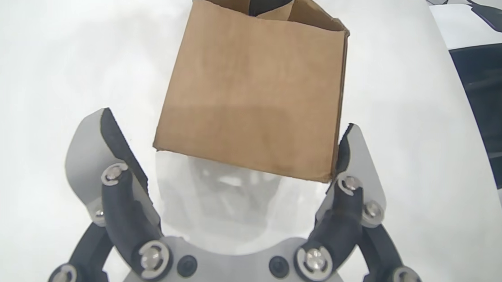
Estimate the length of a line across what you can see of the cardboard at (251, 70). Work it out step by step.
Real span ≈ 8.2 cm
Edges: (177, 55), (342, 89)
Span in pixels = √((342 − 177)² + (89 − 55)²) = 168 px
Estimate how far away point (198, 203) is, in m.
0.16
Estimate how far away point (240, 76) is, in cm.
9.9
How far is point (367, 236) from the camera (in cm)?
7.6
